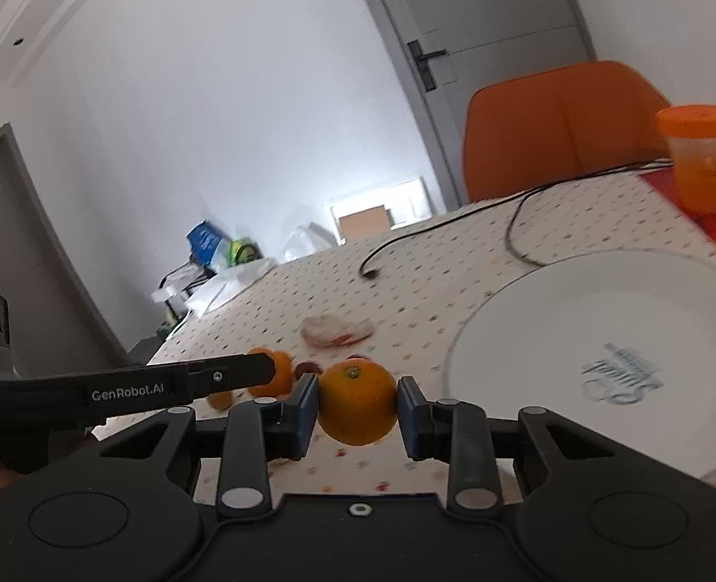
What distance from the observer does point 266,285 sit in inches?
23.70

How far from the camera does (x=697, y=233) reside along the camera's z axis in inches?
10.17

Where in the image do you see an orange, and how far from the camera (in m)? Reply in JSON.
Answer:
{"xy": [358, 406], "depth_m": 0.119}

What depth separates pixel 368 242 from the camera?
0.58 m

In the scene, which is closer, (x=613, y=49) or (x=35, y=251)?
(x=613, y=49)

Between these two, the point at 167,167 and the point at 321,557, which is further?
the point at 167,167

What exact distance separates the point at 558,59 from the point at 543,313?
1552mm

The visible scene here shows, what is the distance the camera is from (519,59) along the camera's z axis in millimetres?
1313

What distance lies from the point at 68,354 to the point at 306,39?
2322 mm

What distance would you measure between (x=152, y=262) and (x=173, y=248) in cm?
21.8

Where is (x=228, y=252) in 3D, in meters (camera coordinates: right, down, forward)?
(-0.648, -0.190, 1.908)

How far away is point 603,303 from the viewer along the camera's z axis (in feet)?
0.78

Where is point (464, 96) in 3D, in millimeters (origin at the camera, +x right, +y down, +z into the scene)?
(437, -794, 1448)

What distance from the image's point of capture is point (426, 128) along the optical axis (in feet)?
5.09

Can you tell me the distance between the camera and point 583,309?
0.24 meters

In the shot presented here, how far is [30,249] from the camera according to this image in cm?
190.5

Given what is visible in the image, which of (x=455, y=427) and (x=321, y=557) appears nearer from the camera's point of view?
(x=321, y=557)

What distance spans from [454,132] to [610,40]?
777 millimetres
